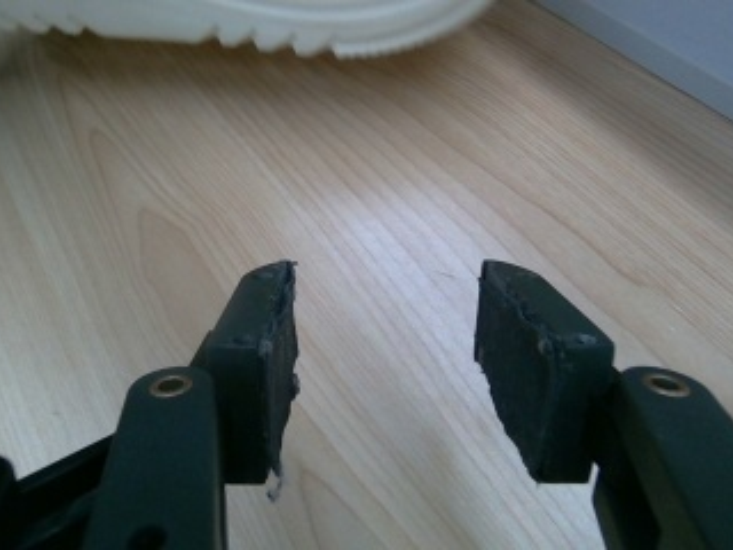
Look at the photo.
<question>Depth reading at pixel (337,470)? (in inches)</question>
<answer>From the lens, pixel (337,470) is about 6in away.</answer>
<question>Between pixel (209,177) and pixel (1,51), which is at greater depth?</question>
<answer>Of pixel (209,177) and pixel (1,51), the one sitting further away is pixel (1,51).</answer>
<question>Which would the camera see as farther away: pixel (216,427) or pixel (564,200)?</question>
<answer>Comparing how far pixel (216,427) and pixel (564,200) are from the camera, the farther is pixel (564,200).</answer>
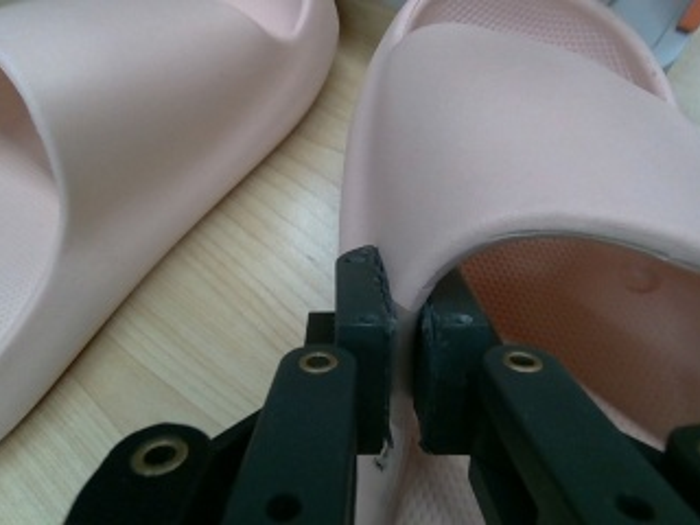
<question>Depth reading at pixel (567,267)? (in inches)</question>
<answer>From the lens, pixel (567,267) is about 6in away.</answer>
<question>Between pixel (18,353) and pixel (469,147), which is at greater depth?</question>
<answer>Of pixel (18,353) and pixel (469,147), the one sitting further away is pixel (18,353).</answer>
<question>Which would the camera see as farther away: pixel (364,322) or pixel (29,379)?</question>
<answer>Comparing how far pixel (364,322) and pixel (29,379) are from the camera, the farther is pixel (29,379).</answer>
